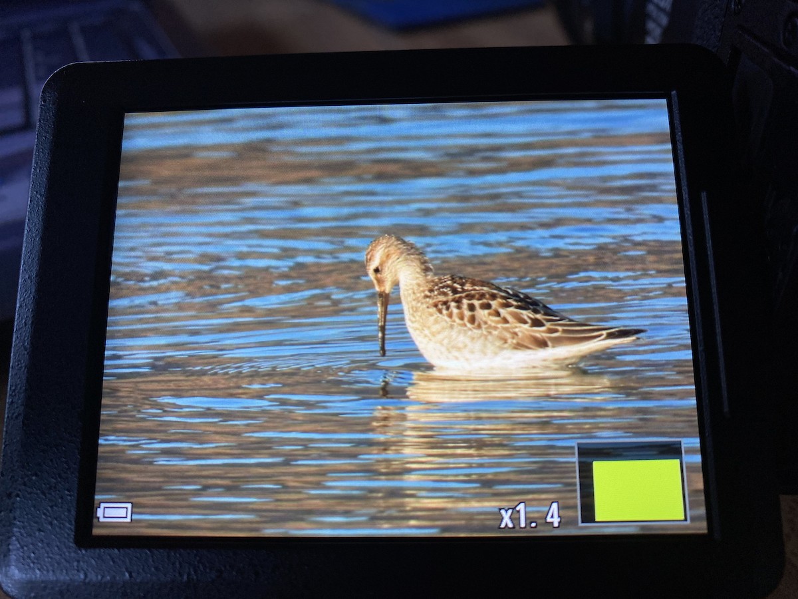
Tell me the distance from the viewpoint to the displayed photograph at (399, 324). Round it. Reply in plain English.
Answer:
Around 11cm.
Do you know how wide the displayed photograph at (399, 324) is? Round it. Reply in plain English.
Answer:
Just about 6cm.
